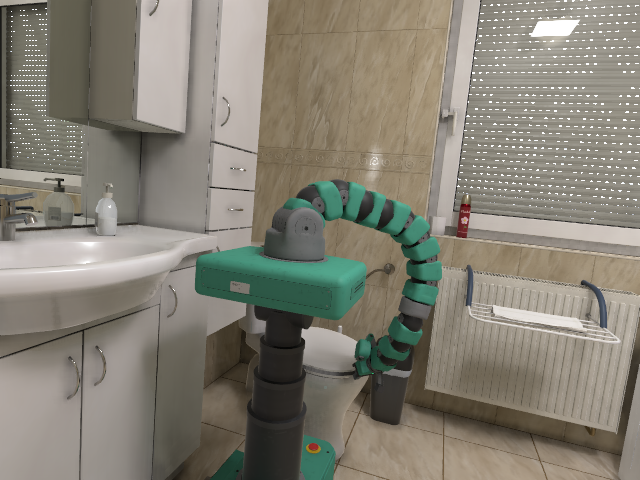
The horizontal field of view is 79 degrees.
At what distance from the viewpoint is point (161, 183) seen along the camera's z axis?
1.398 m

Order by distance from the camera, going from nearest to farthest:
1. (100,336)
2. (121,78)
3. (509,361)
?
1. (100,336)
2. (121,78)
3. (509,361)

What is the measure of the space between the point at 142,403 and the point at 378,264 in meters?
1.301

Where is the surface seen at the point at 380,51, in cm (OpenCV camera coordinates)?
(30.8, -95.8, 196.6)

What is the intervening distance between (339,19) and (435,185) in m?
1.004

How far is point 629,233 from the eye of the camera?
1.809 m

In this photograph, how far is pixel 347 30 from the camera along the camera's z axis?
200.9cm

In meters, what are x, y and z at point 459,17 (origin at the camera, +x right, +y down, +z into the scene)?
(0.714, -1.138, 1.978)

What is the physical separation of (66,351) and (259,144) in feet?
5.225

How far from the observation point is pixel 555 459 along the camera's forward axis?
1703 millimetres

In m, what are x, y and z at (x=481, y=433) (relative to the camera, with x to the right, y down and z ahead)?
(0.772, 0.925, 1.849)

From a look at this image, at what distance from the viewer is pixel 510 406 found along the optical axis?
1747 mm

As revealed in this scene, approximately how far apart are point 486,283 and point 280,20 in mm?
1739

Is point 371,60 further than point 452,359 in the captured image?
Yes

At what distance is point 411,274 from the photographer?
1.181 meters

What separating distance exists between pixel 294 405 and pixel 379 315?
1135 mm

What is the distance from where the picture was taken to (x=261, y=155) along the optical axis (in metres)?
2.215

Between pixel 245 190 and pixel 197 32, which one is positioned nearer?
pixel 197 32

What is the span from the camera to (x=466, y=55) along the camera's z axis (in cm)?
196.3

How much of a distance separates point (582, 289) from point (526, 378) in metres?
0.456

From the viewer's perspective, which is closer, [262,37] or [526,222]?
[262,37]

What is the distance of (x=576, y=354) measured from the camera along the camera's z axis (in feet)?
5.393

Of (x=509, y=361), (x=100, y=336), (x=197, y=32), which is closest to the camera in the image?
(x=100, y=336)
